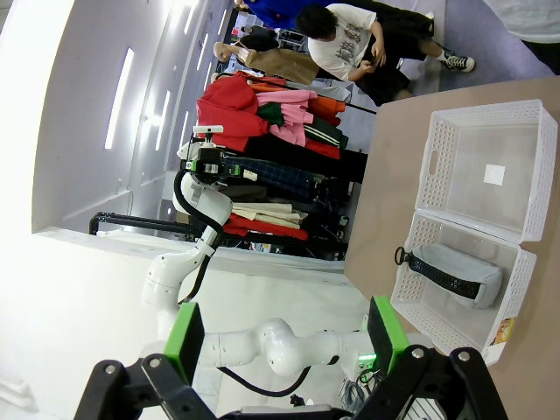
Prompt: Range to point <199, 265>, in feet?
Response: The depth of point <199, 265> is 3.0 ft.

Prompt: Going by depth from the camera, is point <129, 105> the nearer one relative to point <211, 37>?
Response: Yep

Prompt: How far away from the viewer does point <157, 36> sit, in feet?
Response: Point <157, 36> lies at roughly 11.0 ft from the camera.

Prompt: Find out if point <85, 76> is farther than 3.9 ft from the camera
Response: Yep

Prompt: Camera distance of point <64, 381>, in feet?
Response: The z-distance from the camera to point <64, 381> is 6.1 ft.

Prompt: distance from camera to point <92, 86>, in feet?
Response: Along the camera's viewing axis, point <92, 86> is 7.0 ft out.

